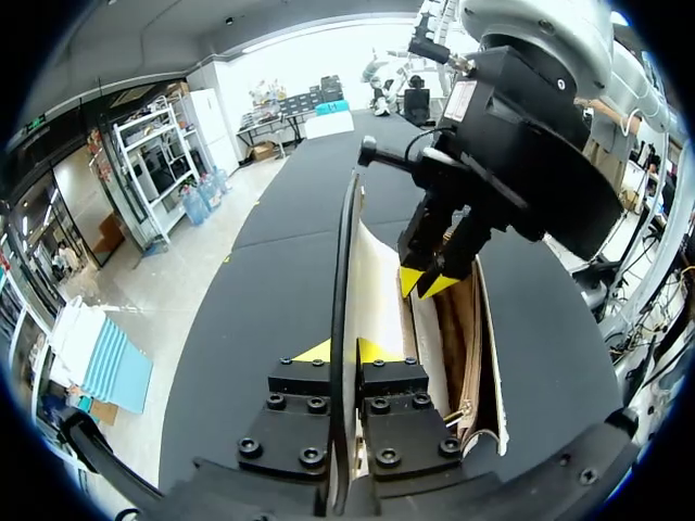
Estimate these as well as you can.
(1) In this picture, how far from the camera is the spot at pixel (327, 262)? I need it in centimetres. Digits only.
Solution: 42.5
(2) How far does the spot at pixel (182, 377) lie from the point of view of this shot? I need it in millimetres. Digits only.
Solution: 276
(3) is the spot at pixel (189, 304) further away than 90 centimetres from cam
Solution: Yes
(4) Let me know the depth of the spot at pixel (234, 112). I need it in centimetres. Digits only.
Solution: 418.3
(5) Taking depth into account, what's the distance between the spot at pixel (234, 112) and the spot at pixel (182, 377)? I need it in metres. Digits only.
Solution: 5.894
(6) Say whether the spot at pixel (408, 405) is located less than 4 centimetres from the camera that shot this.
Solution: No
